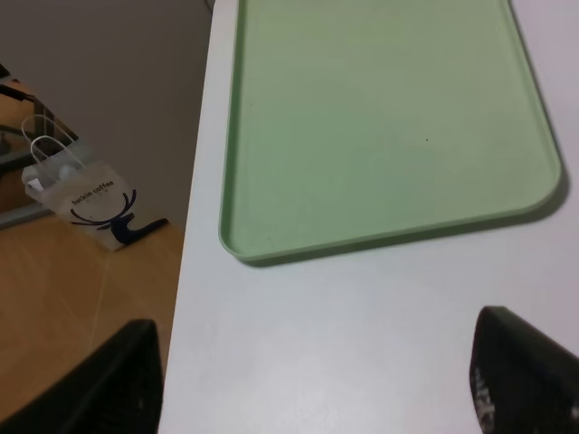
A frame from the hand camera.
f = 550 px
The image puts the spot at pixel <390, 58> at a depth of 0.503 meters.
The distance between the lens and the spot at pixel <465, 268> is 0.381 meters.
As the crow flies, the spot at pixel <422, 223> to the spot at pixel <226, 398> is 0.188 meters.
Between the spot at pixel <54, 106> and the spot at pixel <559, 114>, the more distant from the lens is the spot at pixel <54, 106>.
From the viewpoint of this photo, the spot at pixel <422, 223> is 0.402 meters away.
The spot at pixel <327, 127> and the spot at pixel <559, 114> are 0.183 meters apart.
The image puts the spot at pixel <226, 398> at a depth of 0.392 meters.
